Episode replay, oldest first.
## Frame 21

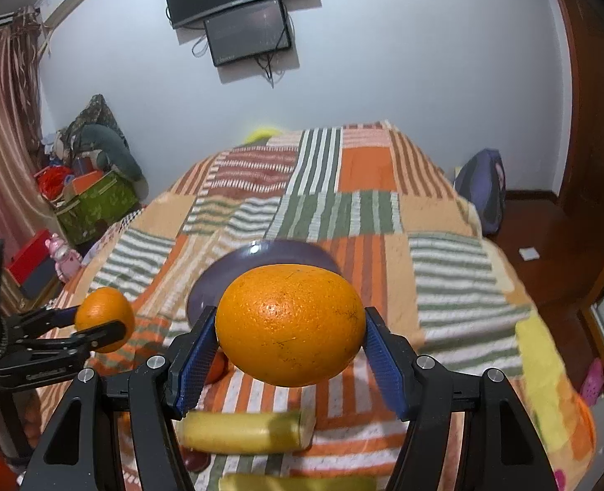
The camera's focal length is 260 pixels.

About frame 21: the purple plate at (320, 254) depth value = 335 mm
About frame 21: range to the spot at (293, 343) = 83 mm
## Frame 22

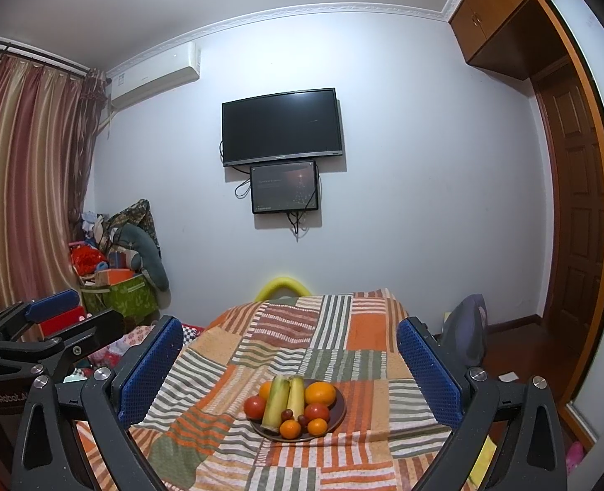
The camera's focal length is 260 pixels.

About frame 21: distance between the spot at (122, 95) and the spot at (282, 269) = 1751 mm
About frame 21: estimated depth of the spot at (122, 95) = 1088 mm
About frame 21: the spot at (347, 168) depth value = 522 mm
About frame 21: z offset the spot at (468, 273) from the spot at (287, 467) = 140 mm
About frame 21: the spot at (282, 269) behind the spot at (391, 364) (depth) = 32 mm
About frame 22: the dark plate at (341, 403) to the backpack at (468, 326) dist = 1245 mm
